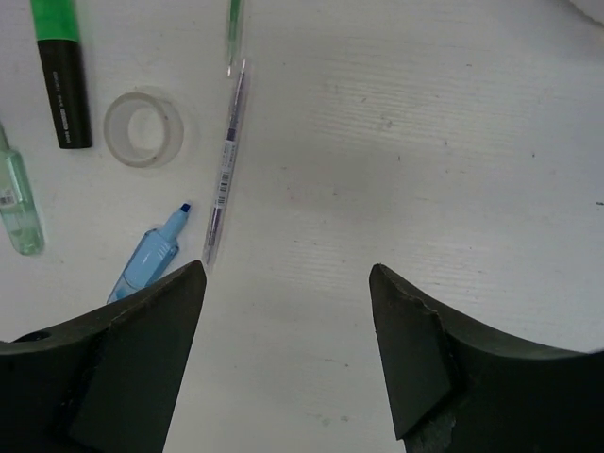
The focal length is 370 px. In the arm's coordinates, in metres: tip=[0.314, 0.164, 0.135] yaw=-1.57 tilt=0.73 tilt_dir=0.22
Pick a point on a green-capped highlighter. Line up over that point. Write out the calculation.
Green-capped highlighter: at (55, 21)
Where the gripper would land: (325, 227)
Gap right in the image ≈ -0.182 m
Gap up in the image ≈ 0.138 m
Image right, in the arm's axes = (cos(yaw), sin(yaw)) = (cos(-1.57), sin(-1.57)) = (0.001, -1.000)
Image up, in the arm's axes = (-sin(yaw), cos(yaw)) = (1.000, 0.001)
Move = gap right * image right + gap up * image up = -0.182 * (0.001, -1.000) + 0.138 * (1.000, 0.001) = (0.138, 0.182) m
Target = tip + move = (0.314, 0.164) + (0.138, 0.182) = (0.452, 0.346) m
Distance to move = sqrt(0.138^2 + 0.182^2) = 0.228 m
Already lined up (within 0.02 m)? 0.228 >= 0.02, so no
